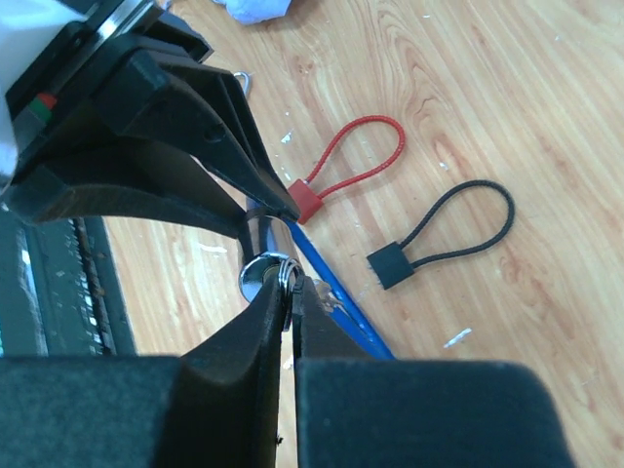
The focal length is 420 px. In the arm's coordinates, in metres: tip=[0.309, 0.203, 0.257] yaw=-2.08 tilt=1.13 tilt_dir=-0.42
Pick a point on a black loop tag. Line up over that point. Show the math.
Black loop tag: at (391, 265)
Going straight down, the gripper lands at: (355, 318)
Gap right in the image ~ 0.034 m
Gap up in the image ~ 0.044 m
Image right, in the arm's axes = (cos(yaw), sin(yaw)) = (cos(-2.08), sin(-2.08)) = (-0.487, -0.873)
Image up, in the arm's axes = (-sin(yaw), cos(yaw)) = (0.873, -0.487)
Move = gap right * image right + gap up * image up = 0.034 * (-0.487, -0.873) + 0.044 * (0.873, -0.487) = (0.022, -0.051) m
Target = tip + move = (0.309, 0.203) + (0.022, -0.051) = (0.331, 0.152) m
Distance to move = sqrt(0.022**2 + (-0.051)**2) = 0.056 m
Already lined up (within 0.02 m)? 0.056 >= 0.02, so no
